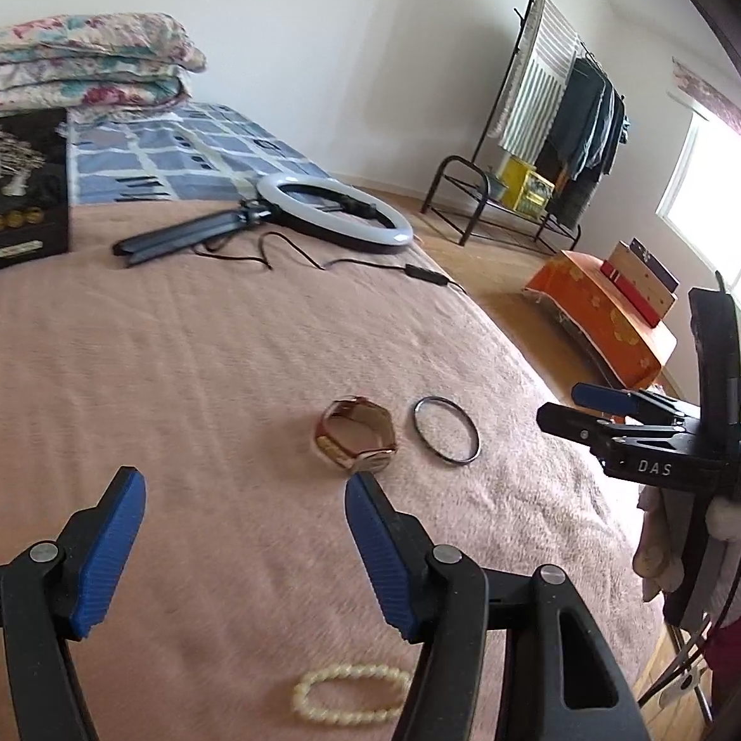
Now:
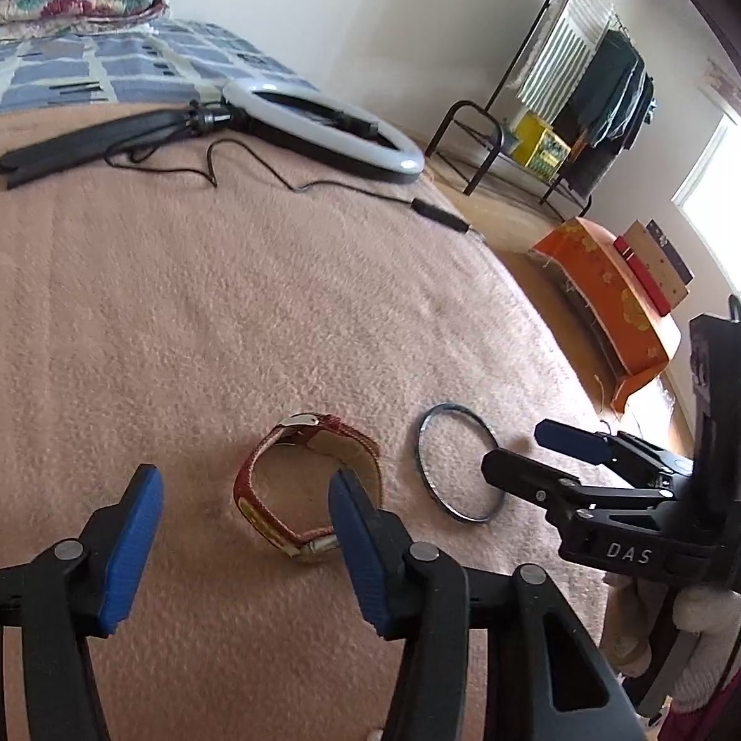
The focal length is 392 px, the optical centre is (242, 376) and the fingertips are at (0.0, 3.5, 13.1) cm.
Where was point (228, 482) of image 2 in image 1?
[309, 434]
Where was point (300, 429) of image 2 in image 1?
[346, 404]
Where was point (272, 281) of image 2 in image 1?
[317, 330]
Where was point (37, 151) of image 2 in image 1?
[144, 241]
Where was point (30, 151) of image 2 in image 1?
[139, 240]
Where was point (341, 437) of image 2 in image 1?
[369, 408]
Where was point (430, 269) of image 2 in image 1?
[418, 315]
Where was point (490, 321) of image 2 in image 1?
[464, 346]
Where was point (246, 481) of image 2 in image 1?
[323, 427]
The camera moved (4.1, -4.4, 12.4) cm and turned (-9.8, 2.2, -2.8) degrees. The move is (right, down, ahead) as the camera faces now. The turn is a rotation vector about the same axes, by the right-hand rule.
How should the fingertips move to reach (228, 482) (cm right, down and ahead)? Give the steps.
In image 1: (309, 434)
Lens distortion: small
With the camera's turn undone = (309, 434) rotated by (9.8, -2.2, 2.8) degrees = (292, 369)
Shift in y = 369 - 482 = -113 px
Pixels from centre = 369 - 376 = -7 px
Depth = (focal length × move down - pixels from centre × move ahead) / shift = (392 × (-4.4) - (-7) × 12.4) / (-113) = (-1724.8 - (-86.8)) / (-113) = -1638 / (-113) = 14.5 cm
Right of the camera = (x - centre x) × depth / focal length = (228 - 242) × 14.5 / 392 = -0.5 cm
Down from the camera = (y - centre y) × depth / focal length = (482 - 376) × 14.5 / 392 = 3.9 cm
Offset = (right, down, depth) - fingertips = (-0.5, 3.9, 14.5) - (0.0, 3.5, 13.1) = (-0.5, 0.4, 1.4) cm
Would closing now pinch that exact spot? maybe
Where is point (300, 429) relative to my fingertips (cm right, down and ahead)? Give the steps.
In image 1: (346, 404)
Lens distortion: small
With the camera's turn undone = (346, 404) rotated by (9.8, -2.2, 2.8) degrees = (330, 342)
Shift in y = 342 - 429 = -87 px
Pixels from centre = 342 - 376 = -34 px
Depth = (focal length × move down - pixels from centre × move ahead) / shift = (392 × (-4.4) - (-34) × 12.4) / (-87) = (-1724.8 - (-421.6)) / (-87) = -1303.2 / (-87) = 15.0 cm
Right of the camera = (x - centre x) × depth / focal length = (300 - 242) × 15.0 / 392 = 2.2 cm
Down from the camera = (y - centre y) × depth / focal length = (429 - 376) × 15.0 / 392 = 2.0 cm
Offset = (right, down, depth) - fingertips = (2.2, 2.0, 15.0) - (0.0, 3.5, 13.1) = (2.2, -1.5, 1.9) cm
Would closing now pinch that exact spot? no
